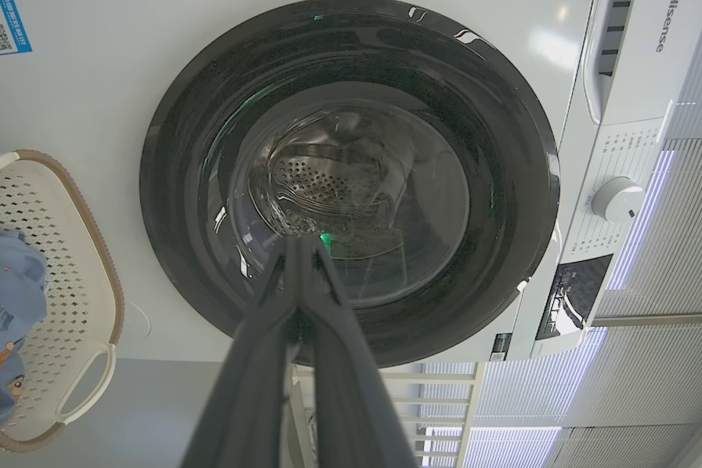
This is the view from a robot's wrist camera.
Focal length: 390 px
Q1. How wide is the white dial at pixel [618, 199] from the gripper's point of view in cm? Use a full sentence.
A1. For the white dial at pixel [618, 199], the width is 5.1 centimeters.

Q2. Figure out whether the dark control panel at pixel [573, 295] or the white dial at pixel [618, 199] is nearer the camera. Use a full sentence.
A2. In this photo, of the white dial at pixel [618, 199] and the dark control panel at pixel [573, 295], the one closer to the camera is the white dial.

